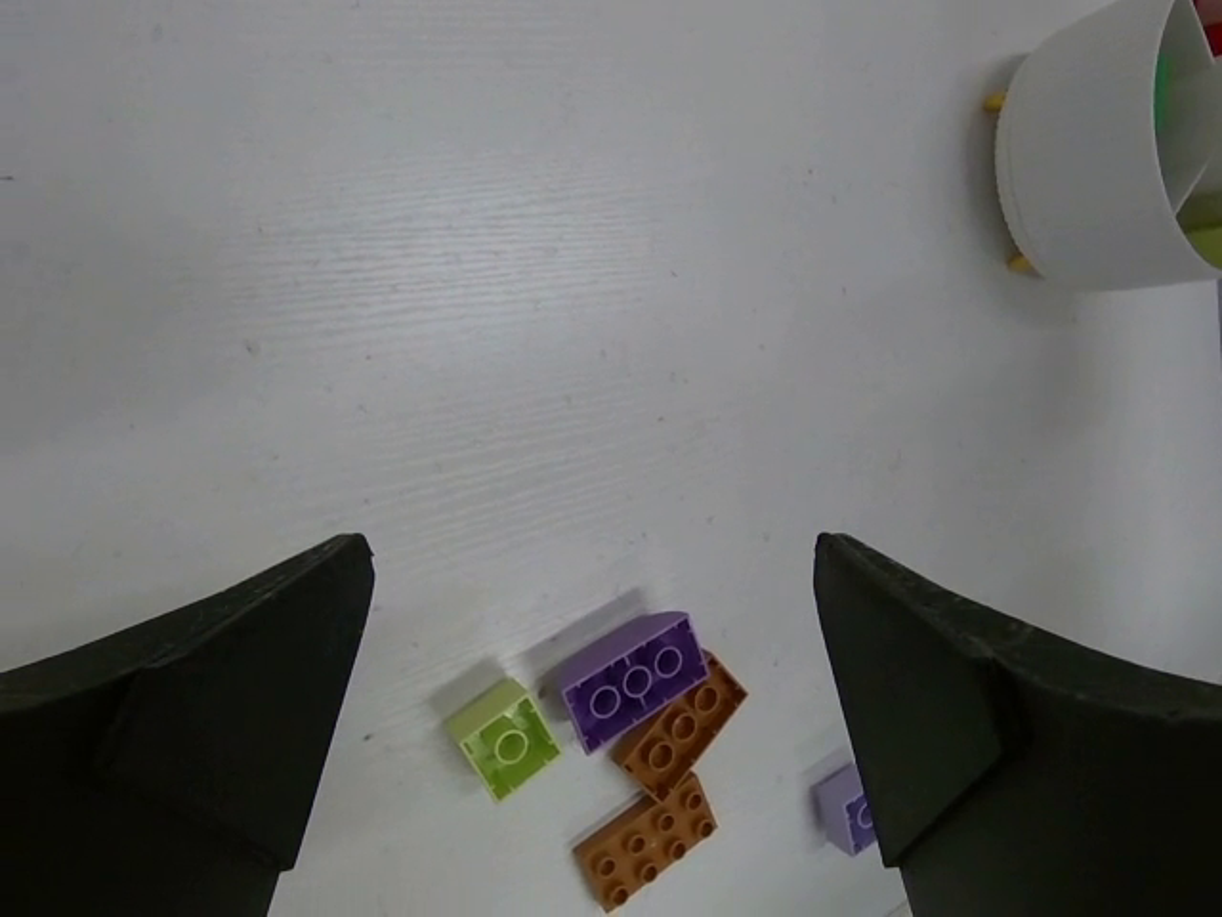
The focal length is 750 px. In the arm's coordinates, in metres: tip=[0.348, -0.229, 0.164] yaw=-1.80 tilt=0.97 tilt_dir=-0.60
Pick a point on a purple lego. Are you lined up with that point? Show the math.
Purple lego: at (631, 673)
Where the gripper would land if lowered straight down: (419, 508)
Error right in the picture ≈ 0.084 m
Error up in the picture ≈ -0.072 m
Picture right, in the arm's axes = (cos(yaw), sin(yaw)) = (cos(-1.80), sin(-1.80)) = (-0.227, -0.974)
Picture up, in the arm's axes = (-sin(yaw), cos(yaw)) = (0.974, -0.227)
Move = error right * picture right + error up * picture up = 0.084 * (-0.227, -0.974) + (-0.072) * (0.974, -0.227) = (-0.089, -0.065) m
New position = tip + move = (0.348, -0.229) + (-0.089, -0.065) = (0.259, -0.294) m
Distance to move = sqrt((-0.089)^2 + (-0.065)^2) = 0.110 m
Lined up (within 0.02 m)? 0.110 >= 0.02, so no
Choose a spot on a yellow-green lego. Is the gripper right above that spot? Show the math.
Yellow-green lego: at (503, 734)
Where the gripper would land if lowered straight down: (419, 508)
Error right in the picture ≈ 0.026 m
Error up in the picture ≈ -0.085 m
Picture right, in the arm's axes = (cos(yaw), sin(yaw)) = (cos(-1.80), sin(-1.80)) = (-0.227, -0.974)
Picture up, in the arm's axes = (-sin(yaw), cos(yaw)) = (0.974, -0.227)
Move = error right * picture right + error up * picture up = 0.026 * (-0.227, -0.974) + (-0.085) * (0.974, -0.227) = (-0.089, -0.006) m
New position = tip + move = (0.348, -0.229) + (-0.089, -0.006) = (0.259, -0.235) m
Distance to move = sqrt((-0.089)^2 + (-0.006)^2) = 0.089 m
Lined up (within 0.02 m)? 0.089 >= 0.02, so no
